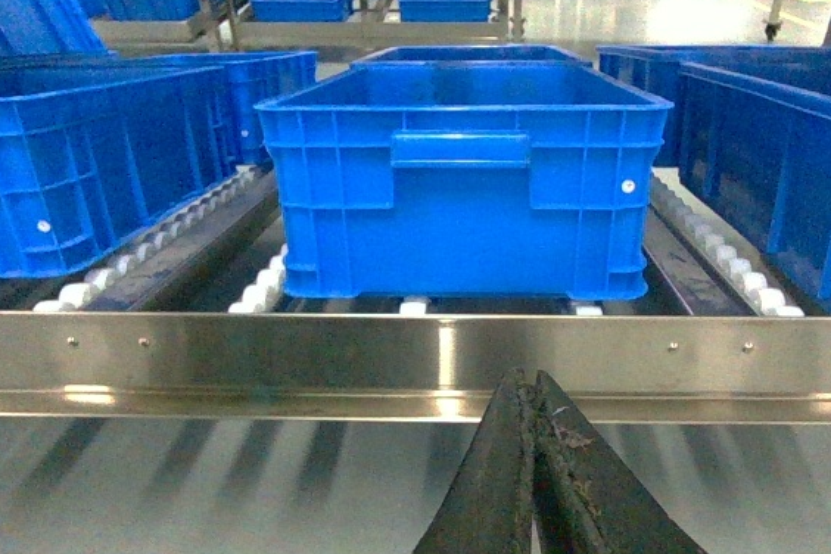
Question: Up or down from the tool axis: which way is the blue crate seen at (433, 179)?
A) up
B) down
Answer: B

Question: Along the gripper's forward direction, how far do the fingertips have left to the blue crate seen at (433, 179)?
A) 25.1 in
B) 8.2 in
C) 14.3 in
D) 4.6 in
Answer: C

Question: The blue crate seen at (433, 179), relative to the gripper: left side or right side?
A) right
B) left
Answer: B

